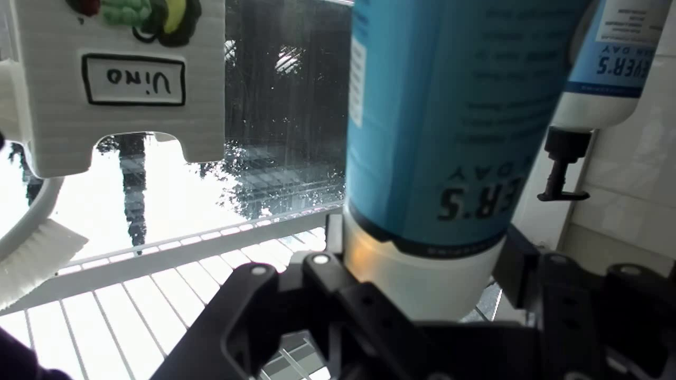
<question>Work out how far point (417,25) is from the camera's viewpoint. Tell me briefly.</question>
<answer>8.0 cm or so.</answer>
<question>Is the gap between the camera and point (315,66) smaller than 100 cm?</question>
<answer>yes</answer>
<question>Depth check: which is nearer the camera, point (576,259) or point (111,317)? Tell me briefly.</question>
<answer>point (111,317)</answer>
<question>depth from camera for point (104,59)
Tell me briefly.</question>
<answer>Its depth is about 22.3 cm.</answer>
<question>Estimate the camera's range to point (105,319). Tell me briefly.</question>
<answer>I'd say 33.6 cm.</answer>
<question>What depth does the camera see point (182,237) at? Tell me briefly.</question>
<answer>That's 47.7 cm.</answer>
